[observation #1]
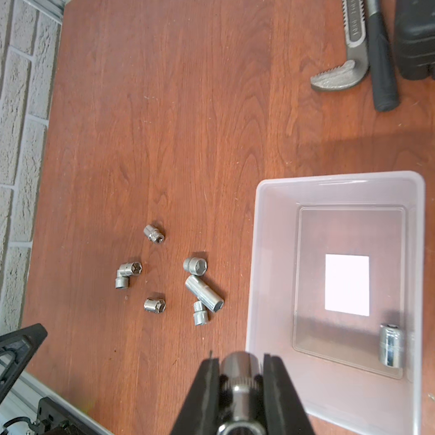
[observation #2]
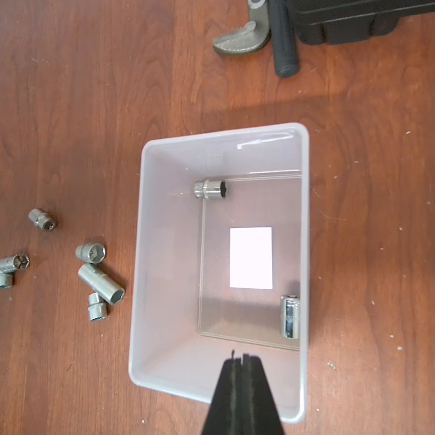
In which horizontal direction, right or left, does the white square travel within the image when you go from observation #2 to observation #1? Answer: Right.
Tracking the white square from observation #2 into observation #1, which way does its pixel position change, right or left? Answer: Right.
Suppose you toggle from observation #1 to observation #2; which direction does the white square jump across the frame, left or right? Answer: Left.
